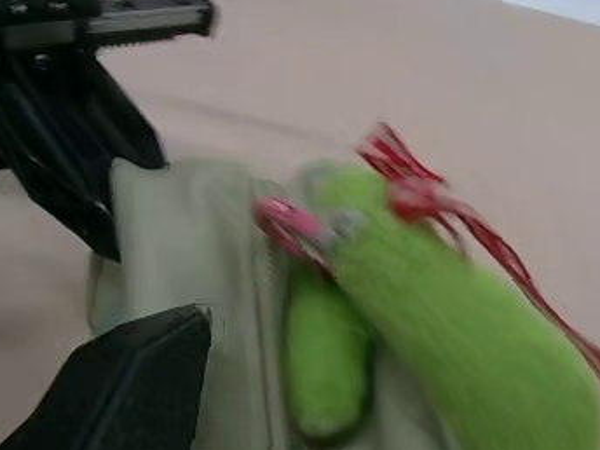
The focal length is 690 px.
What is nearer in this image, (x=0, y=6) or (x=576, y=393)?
(x=576, y=393)

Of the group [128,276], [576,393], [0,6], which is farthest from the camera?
[0,6]

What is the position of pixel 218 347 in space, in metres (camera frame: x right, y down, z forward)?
(-0.014, 0.022, 0.125)

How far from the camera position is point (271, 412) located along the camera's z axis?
0.395 ft

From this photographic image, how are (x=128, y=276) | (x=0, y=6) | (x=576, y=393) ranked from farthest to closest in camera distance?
1. (x=0, y=6)
2. (x=128, y=276)
3. (x=576, y=393)

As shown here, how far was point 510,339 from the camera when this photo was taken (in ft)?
0.37

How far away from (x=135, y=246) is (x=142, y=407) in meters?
0.06

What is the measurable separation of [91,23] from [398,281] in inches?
4.65

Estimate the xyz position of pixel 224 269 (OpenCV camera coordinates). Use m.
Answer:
(-0.014, 0.009, 0.138)

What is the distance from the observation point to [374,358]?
0.13 m

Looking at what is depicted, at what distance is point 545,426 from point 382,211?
5.0cm

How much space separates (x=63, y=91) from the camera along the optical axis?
0.19 m

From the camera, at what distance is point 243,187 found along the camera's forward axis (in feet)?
0.50

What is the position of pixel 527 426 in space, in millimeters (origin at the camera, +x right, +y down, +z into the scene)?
(36, 32, 105)

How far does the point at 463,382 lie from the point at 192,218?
0.07 meters

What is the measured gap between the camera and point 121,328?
9.1 cm

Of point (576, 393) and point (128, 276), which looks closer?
point (576, 393)

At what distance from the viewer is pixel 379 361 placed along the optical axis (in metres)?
0.13

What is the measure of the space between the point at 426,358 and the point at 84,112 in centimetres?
12.2

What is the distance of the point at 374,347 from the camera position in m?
0.13

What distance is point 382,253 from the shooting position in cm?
12.7

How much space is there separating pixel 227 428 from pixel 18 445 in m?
0.05
